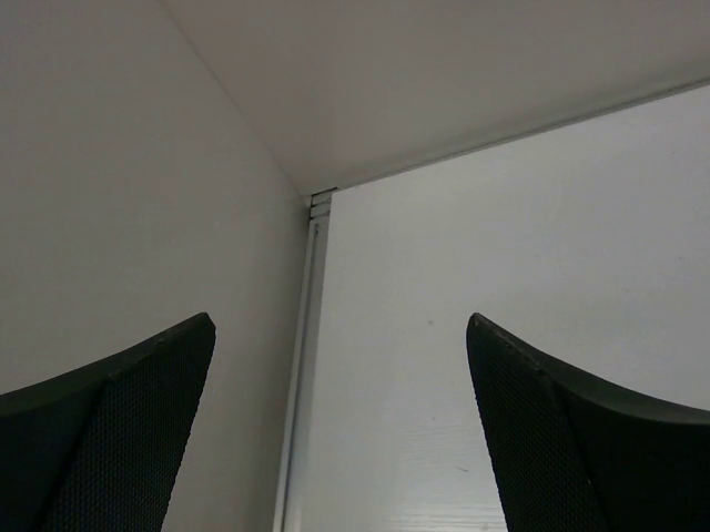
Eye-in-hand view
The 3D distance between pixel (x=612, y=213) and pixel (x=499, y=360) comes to 500 mm.
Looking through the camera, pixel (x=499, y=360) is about 112 mm away.
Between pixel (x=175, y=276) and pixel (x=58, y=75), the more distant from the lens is pixel (x=175, y=276).
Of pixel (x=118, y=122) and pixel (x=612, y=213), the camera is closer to pixel (x=118, y=122).
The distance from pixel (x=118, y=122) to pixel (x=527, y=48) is 505 mm.
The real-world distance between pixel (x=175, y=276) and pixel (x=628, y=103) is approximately 650 mm.
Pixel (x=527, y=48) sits 568 mm from the camera.
